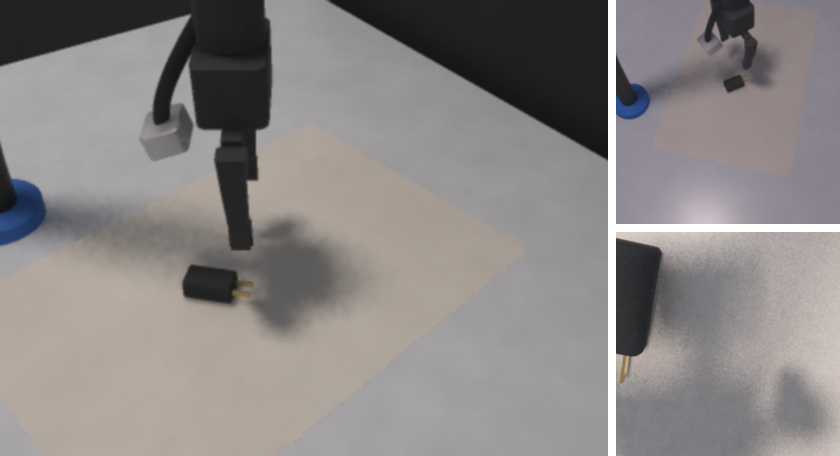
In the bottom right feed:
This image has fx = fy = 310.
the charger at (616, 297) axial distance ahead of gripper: 5 cm
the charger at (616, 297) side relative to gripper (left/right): left
